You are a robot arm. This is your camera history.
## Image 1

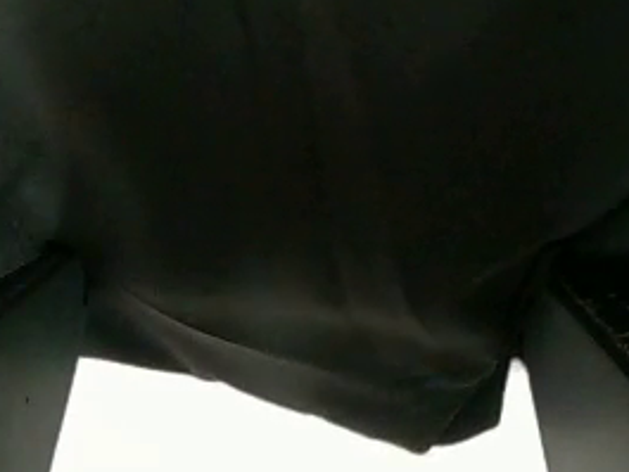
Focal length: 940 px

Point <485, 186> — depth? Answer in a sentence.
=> As far as I can tell, point <485, 186> is 5.0 inches from the camera.
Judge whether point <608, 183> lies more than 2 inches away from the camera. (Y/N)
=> Y.
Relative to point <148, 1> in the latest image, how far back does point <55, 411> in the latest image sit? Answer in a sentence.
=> Relative to the camera, point <55, 411> in the latest image is deeper than point <148, 1> in the latest image by 0.9 inches.
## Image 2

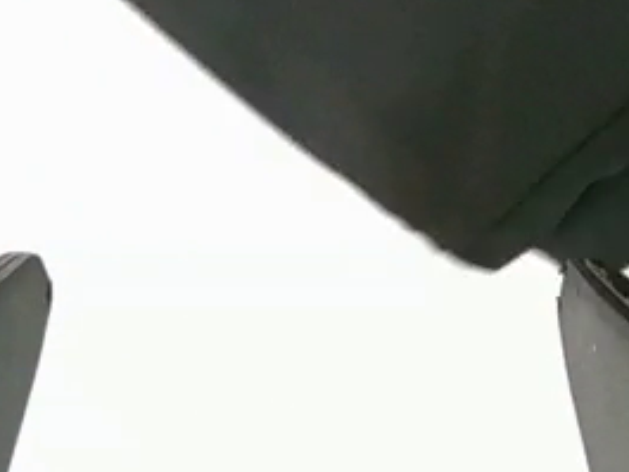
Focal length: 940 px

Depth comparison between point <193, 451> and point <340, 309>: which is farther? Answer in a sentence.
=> Comparing how far point <193, 451> and point <340, 309> are from the camera, the farther is point <193, 451>.
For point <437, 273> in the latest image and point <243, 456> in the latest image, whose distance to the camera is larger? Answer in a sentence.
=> Of point <437, 273> in the latest image and point <243, 456> in the latest image, the more distant from the viewpoint is point <243, 456> in the latest image.
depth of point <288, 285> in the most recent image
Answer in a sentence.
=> Along the camera's viewing axis, point <288, 285> in the most recent image is 11.3 inches out.
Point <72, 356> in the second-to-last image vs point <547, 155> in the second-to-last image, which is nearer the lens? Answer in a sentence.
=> Of point <72, 356> in the second-to-last image and point <547, 155> in the second-to-last image, the camera is closer to point <547, 155> in the second-to-last image.
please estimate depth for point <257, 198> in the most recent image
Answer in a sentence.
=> The estimated depth of point <257, 198> in the most recent image from the camera is 10.8 inches.
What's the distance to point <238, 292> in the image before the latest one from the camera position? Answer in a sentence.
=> Point <238, 292> in the image before the latest one appears at a camera distance of 5.7 inches.
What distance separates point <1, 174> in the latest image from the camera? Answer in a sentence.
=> Point <1, 174> in the latest image lies at roughly 11.7 inches from the camera.
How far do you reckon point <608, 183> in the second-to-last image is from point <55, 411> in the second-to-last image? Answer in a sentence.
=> The estimated distance from point <55, 411> in the second-to-last image to point <608, 183> in the second-to-last image is 3.4 inches.
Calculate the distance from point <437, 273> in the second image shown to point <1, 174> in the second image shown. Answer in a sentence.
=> A string stretched from point <437, 273> in the second image shown to point <1, 174> in the second image shown would measure 5.6 inches.
